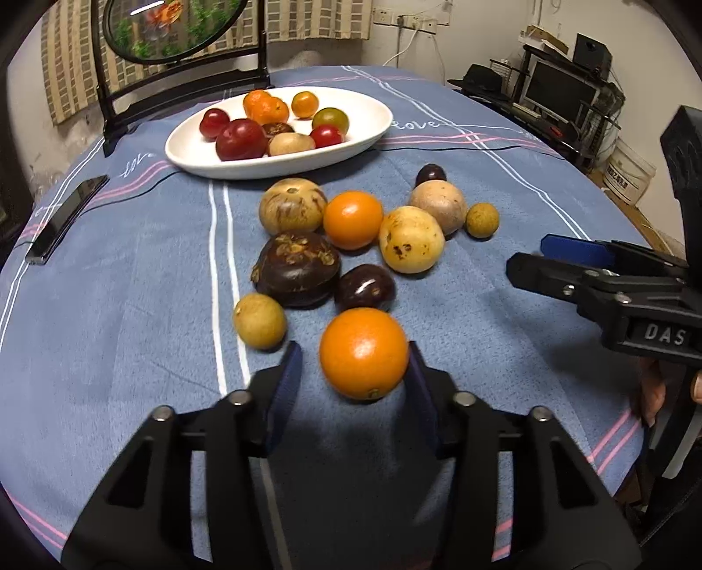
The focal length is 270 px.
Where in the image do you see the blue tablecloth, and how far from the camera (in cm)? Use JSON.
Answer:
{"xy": [131, 316], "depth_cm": 12.6}

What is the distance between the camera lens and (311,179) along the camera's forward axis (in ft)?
0.72

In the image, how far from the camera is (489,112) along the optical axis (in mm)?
422

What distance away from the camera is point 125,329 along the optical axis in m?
0.12

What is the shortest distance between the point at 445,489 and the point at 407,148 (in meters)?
0.29

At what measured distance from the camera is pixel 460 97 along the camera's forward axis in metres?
0.46

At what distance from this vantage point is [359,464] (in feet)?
0.30

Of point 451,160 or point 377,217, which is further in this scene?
point 451,160

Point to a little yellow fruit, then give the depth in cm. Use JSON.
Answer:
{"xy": [259, 321], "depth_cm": 11.4}

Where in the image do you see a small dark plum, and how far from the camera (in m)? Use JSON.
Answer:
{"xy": [365, 289], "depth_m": 0.123}

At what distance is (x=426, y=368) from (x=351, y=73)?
64.0 centimetres

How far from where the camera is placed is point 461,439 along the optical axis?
0.06m

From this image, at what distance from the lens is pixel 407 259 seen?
14.3 cm

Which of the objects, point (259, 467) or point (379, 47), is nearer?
point (259, 467)

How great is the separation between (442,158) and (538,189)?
4.75 inches

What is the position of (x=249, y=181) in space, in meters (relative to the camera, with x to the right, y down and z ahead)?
(-0.085, -0.081, 0.205)

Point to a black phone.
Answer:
(66, 219)

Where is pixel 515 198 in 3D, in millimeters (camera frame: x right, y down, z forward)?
(162, -79, 223)

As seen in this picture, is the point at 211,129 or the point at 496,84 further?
the point at 496,84

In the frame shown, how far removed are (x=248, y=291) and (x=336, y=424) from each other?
0.09m

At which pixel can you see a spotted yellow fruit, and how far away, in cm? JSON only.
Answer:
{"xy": [411, 240], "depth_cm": 13.9}

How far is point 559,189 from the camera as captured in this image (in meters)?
0.25

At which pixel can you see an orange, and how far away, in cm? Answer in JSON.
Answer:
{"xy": [363, 353], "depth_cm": 9.3}
